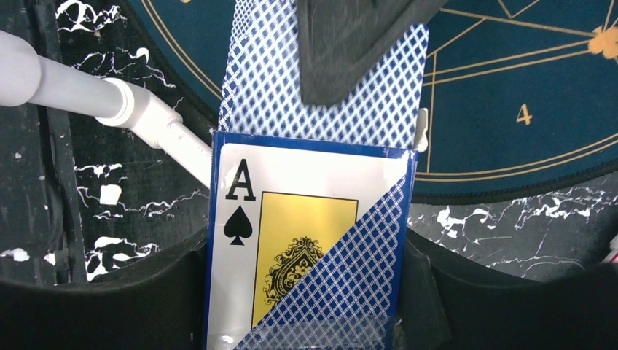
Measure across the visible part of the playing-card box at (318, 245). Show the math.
True span ≈ 6.1 cm
Opposite edges: (208, 240), (401, 250)
Span in the image = sqrt((401 - 208)^2 + (250 - 240)^2) = 193 px
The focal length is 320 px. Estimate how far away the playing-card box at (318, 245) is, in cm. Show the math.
Depth = focal length * true span / span in the image = 320 * 6.1 / 193 = 10.1 cm
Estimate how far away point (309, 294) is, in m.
0.10
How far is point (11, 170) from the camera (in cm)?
28.5
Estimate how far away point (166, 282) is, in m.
0.07
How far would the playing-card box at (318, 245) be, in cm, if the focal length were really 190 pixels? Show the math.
Depth = focal length * true span / span in the image = 190 * 6.1 / 193 = 6.0 cm
